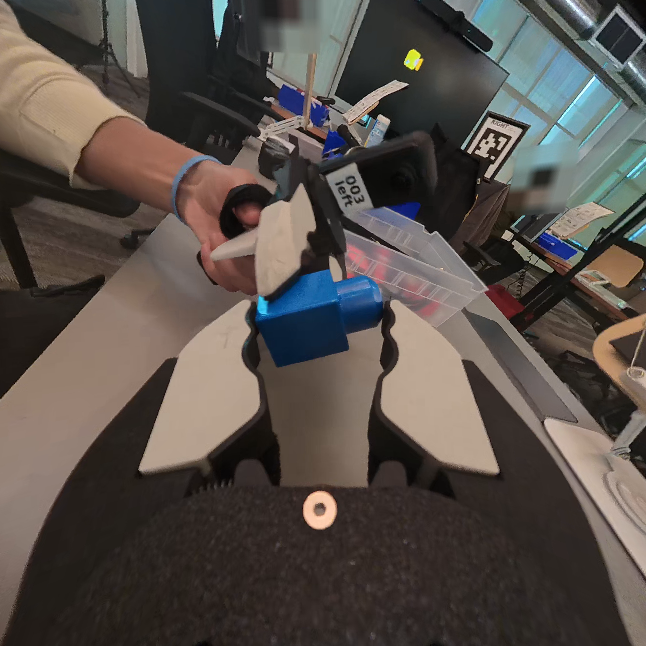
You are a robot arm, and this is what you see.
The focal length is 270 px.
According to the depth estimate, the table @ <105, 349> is 21.3 cm from the camera.
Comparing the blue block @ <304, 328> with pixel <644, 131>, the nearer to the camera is the blue block @ <304, 328>.
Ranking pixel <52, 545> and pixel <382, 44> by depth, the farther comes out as pixel <382, 44>.
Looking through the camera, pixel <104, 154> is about 24.8 cm away.
